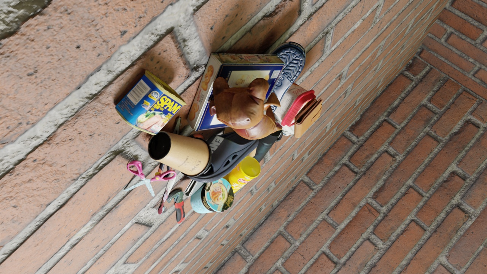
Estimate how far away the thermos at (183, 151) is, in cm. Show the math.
Edges: (147, 147), (209, 160)
True size across the line of sight ≈ 13.7 cm
Size in pixels = √((209 − 147)² + (160 − 147)²) = 63 px
Focal length ≈ 350 px
Distance from the camera = focal length × true size / size in pixels = 350 × 13.7 / 63 = 76.1 cm
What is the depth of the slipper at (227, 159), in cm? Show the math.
Edges: (188, 176), (258, 140)
True size across the line of sight ≈ 20.5 cm
Size in pixels = √((258 − 188)² + (176 − 140)²) = 79 px
Distance from the camera = focal length × true size / size in pixels = 350 × 20.5 / 79 = 90.8 cm
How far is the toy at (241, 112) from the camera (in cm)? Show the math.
Edges: (209, 105), (280, 105)
True size across the line of sight ≈ 14.7 cm
Size in pixels = 280 − 209 = 71 px
Distance from the camera = focal length × true size / size in pixels = 350 × 14.7 / 71 = 72.5 cm
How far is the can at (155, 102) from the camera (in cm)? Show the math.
Edges: (168, 84), (132, 126)
True size across the line of sight ≈ 9.6 cm
Size in pixels = √((168 − 132)² + (126 − 84)²) = 55 px
Distance from the camera = focal length × true size / size in pixels = 350 × 9.6 / 55 = 61.1 cm
